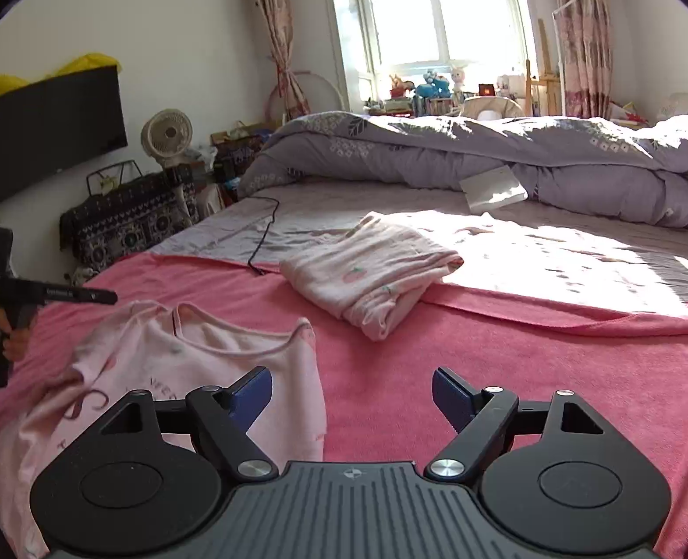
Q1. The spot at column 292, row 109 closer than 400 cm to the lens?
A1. yes

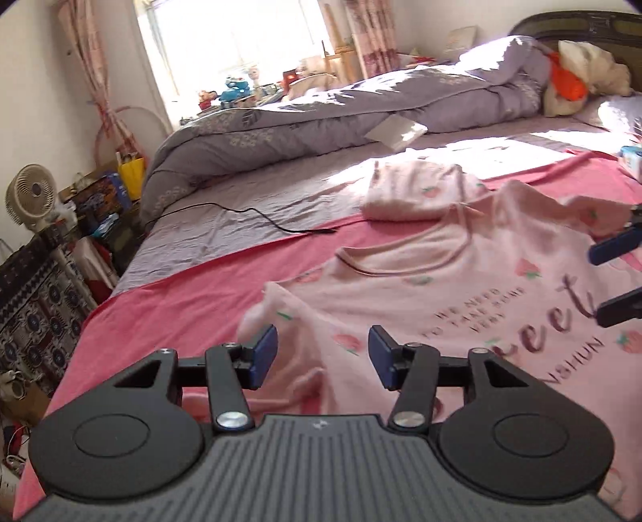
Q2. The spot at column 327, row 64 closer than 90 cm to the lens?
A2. no

